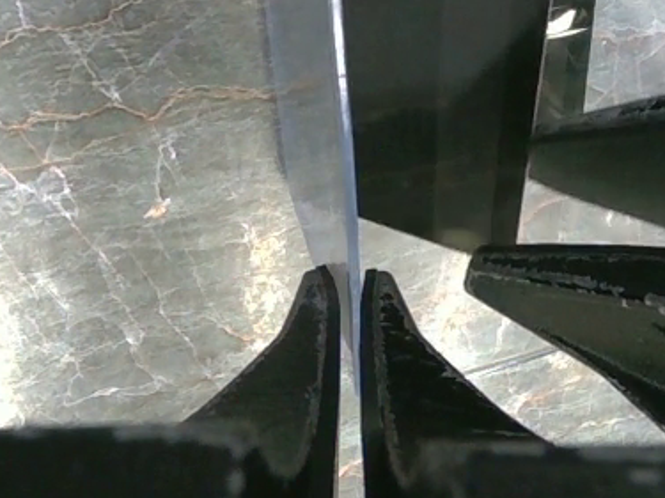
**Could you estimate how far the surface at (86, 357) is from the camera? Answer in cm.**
20.9 centimetres

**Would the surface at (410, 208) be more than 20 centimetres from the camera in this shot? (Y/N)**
N

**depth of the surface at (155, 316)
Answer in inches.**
8.1 inches

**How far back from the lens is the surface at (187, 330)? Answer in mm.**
212 millimetres

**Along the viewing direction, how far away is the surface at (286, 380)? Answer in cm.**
9.3 centimetres

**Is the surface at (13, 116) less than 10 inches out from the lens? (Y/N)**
Y

